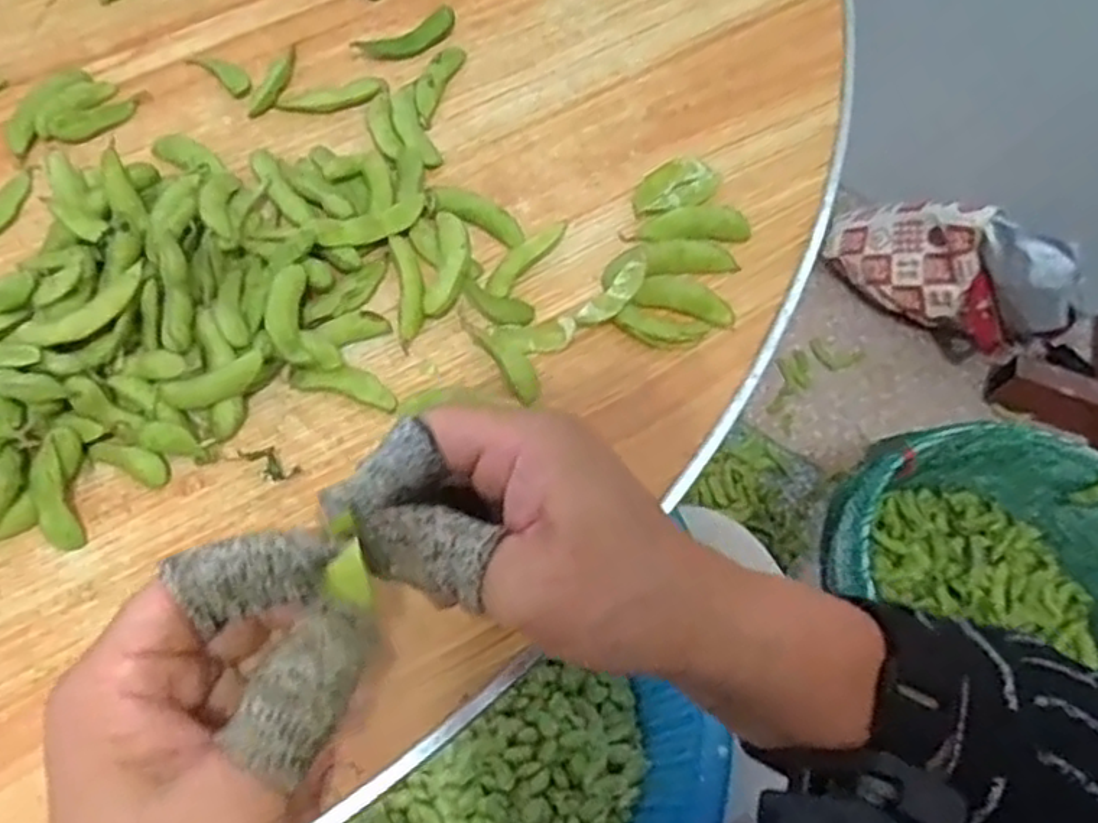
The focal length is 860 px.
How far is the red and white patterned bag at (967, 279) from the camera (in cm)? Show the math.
Edges: (839, 217), (1077, 319)
Real size ≈ 35.1 cm
Size in pixels = √((1077 − 839)² + (319 − 217)²) = 259 px
Depth = focal length × real size / size in pixels = 860 × 35.1 / 259 = 116.5 cm
